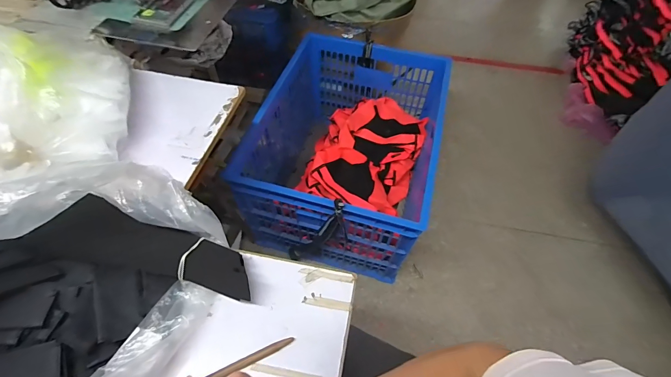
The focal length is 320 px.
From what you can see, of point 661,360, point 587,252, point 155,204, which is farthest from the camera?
point 587,252

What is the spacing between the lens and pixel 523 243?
134.6cm

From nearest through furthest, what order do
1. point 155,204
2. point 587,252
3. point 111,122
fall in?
1. point 155,204
2. point 111,122
3. point 587,252

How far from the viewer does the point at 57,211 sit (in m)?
0.418

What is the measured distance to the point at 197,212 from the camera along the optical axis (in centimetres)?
51.9

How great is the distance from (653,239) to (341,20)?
1.578 metres

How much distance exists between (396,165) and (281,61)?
0.840 meters

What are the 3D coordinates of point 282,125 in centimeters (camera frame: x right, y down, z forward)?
(-21.8, -25.6, 132.4)

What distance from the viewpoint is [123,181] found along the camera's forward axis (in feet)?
1.609

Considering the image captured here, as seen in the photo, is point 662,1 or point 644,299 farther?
point 662,1

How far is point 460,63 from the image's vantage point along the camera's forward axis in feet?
6.673

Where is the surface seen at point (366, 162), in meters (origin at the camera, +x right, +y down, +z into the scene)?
(0.130, -0.109, 1.377)

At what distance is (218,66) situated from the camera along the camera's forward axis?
1.649m

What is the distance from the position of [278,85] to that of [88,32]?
593 mm

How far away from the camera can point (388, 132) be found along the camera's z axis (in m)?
1.486

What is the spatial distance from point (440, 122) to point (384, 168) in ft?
1.078

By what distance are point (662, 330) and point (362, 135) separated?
1.316m

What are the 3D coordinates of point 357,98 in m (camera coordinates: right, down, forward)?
(0.107, -0.435, 1.574)

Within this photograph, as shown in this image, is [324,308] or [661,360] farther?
[661,360]

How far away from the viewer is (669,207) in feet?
4.184

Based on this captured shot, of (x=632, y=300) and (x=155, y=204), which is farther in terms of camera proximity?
(x=632, y=300)

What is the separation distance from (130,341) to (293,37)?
1546 millimetres

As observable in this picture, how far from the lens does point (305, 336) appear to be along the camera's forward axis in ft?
1.587
